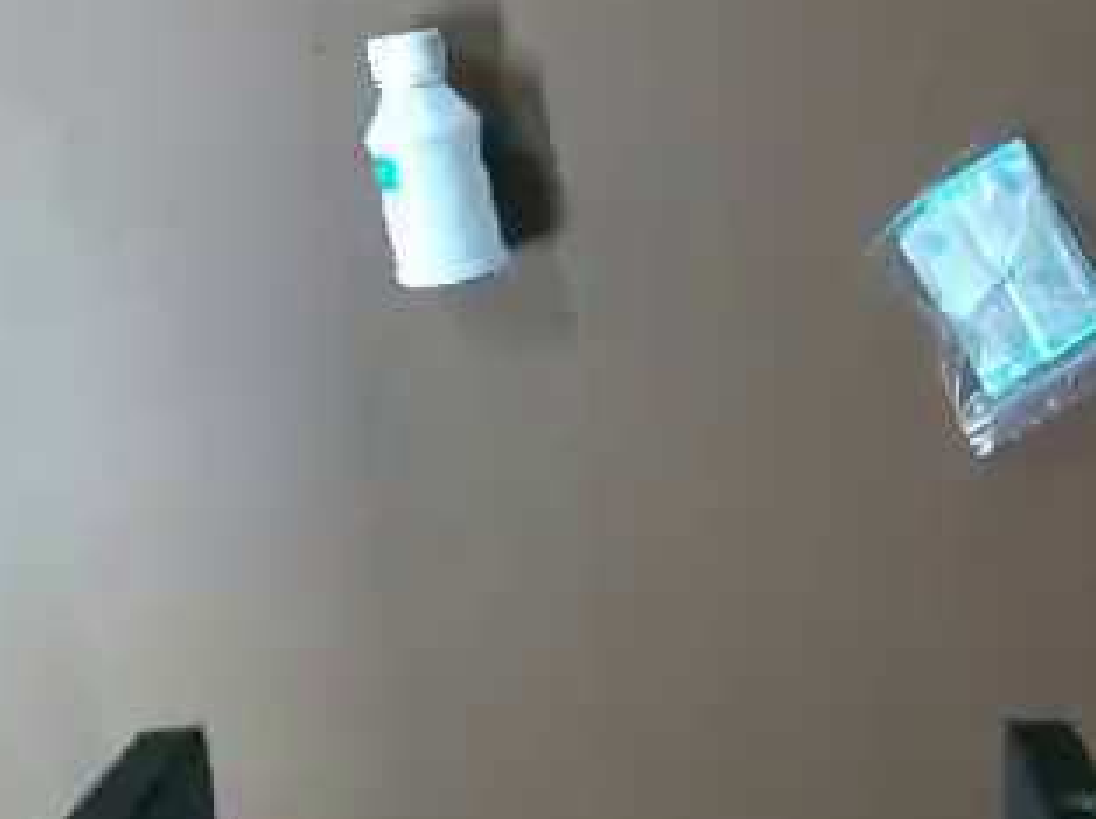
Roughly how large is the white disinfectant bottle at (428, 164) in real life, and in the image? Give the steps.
Real size ≈ 10.0 cm
Edges: (401, 32), (453, 282)
Size in pixels = √((453 − 401)² + (282 − 32)²) = 255 px
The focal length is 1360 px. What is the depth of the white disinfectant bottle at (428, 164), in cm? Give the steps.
Depth = focal length × real size ÷ size in pixels = 1360 × 10.0 ÷ 255 = 53.3 cm
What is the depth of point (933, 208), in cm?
57.0
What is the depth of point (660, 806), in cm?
63.3
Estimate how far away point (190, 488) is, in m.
0.605
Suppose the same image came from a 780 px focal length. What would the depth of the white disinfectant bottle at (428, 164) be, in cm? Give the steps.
Depth = focal length × real size ÷ size in pixels = 780 × 10.0 ÷ 255 = 30.6 cm
